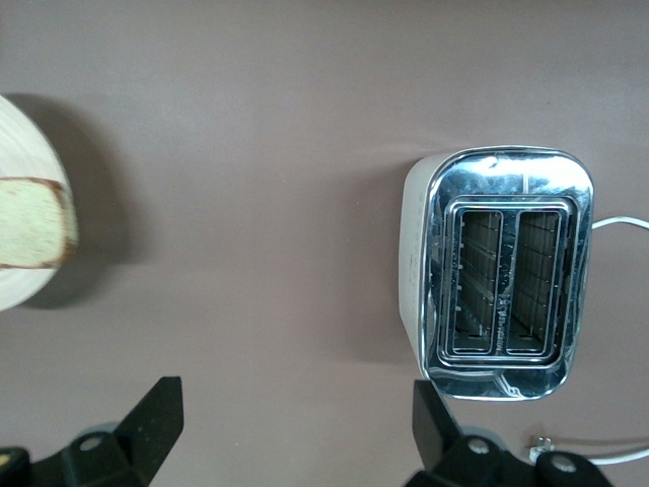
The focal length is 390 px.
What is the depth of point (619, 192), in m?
0.524
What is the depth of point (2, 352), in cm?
60.4
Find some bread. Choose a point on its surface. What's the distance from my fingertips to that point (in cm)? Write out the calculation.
Where the fingertips would meet: at (301, 388), depth ≈ 16.4 cm
Bread: at (37, 210), depth ≈ 53.5 cm
Forward = object depth - fingertip depth = 53.5 - 16.4 = 37.1 cm
Right of the fingertips ≈ -38.8 cm
Down from the fingertips ≈ -10.7 cm
Straight-line distance = sqrt(forward^2 + right^2 + down^2) = sqrt(37.1^2 + (-38.8)^2 + (-10.7)^2) = 54.7 cm
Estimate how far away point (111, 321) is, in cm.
58.8
